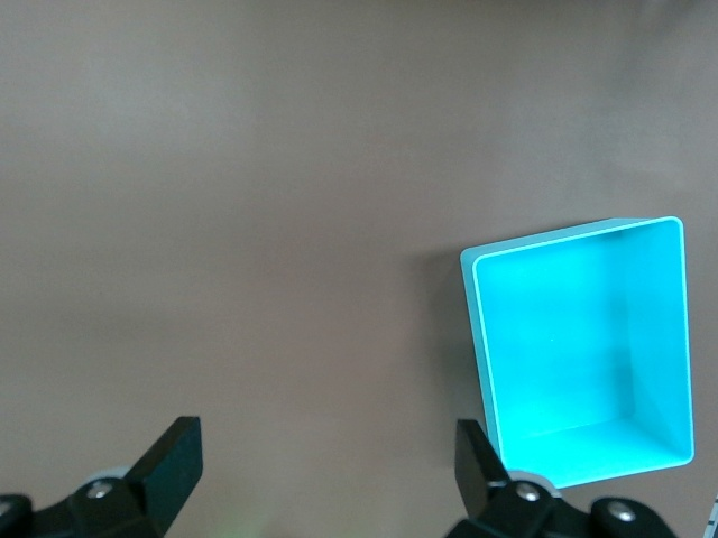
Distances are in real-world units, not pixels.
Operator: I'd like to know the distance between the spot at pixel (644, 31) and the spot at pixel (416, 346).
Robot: 19.3in
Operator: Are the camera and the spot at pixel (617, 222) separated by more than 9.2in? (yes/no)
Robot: yes
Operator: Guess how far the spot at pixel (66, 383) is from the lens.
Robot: 24.1in
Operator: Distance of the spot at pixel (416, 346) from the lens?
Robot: 24.1in
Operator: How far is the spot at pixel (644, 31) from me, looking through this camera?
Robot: 20.9in
